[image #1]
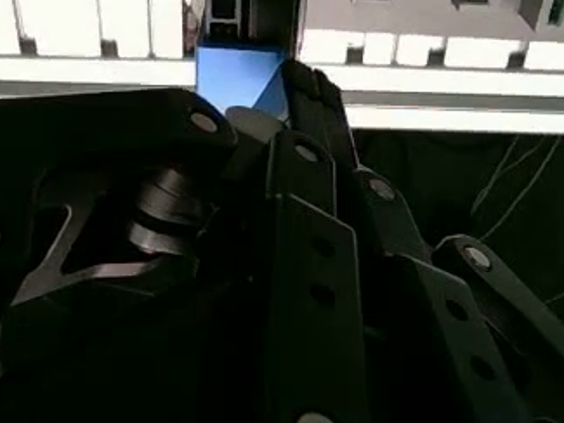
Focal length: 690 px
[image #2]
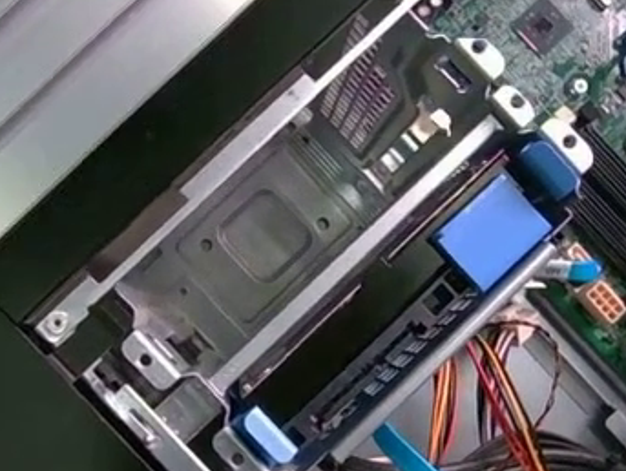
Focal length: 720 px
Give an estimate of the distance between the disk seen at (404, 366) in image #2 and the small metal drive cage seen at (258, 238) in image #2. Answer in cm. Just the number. 15.8
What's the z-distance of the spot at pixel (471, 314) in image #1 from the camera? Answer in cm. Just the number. 9.9
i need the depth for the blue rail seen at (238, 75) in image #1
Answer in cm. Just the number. 16.2
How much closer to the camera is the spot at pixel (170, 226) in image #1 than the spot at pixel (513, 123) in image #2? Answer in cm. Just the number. 9.3
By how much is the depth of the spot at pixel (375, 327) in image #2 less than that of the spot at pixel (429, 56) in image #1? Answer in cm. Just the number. 13.6
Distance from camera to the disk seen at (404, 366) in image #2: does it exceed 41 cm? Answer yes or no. no
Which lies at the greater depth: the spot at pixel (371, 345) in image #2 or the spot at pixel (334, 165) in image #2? spot at pixel (334, 165) in image #2
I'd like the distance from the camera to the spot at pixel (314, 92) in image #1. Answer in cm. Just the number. 15.4
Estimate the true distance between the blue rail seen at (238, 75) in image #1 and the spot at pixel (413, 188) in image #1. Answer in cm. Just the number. 129.7
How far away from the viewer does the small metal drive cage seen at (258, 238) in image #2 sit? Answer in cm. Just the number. 35.0
